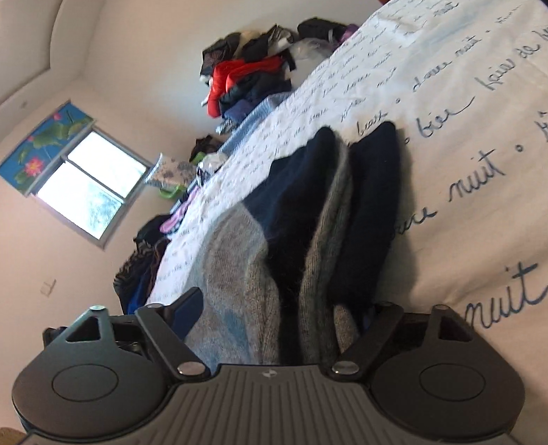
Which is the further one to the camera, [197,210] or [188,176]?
[188,176]

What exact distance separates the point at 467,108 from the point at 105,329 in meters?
0.213

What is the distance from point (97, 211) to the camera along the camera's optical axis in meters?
2.109

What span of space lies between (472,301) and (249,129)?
107.3cm

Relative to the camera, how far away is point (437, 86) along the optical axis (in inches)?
6.14

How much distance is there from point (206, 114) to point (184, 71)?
22.08 inches

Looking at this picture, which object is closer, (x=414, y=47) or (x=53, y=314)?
(x=414, y=47)

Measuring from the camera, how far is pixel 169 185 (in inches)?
94.27

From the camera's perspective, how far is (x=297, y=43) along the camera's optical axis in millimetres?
1605

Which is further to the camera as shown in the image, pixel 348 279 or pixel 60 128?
pixel 60 128

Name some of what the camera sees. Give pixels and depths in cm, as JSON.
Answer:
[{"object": "garment", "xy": [307, 223], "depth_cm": 12.5}, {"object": "red jacket", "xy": [223, 75], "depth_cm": 162.7}]

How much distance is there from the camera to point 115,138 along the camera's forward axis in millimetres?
2465

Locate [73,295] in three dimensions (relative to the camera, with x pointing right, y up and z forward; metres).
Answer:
(-1.683, -0.601, 1.674)

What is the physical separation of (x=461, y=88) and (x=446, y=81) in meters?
0.022

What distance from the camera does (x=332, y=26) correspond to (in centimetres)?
157.7

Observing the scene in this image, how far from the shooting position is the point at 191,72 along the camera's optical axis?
2.279 metres

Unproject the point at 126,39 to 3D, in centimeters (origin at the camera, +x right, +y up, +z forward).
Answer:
(-158.6, 201.0, 198.5)

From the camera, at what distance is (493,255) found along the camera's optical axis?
78 mm
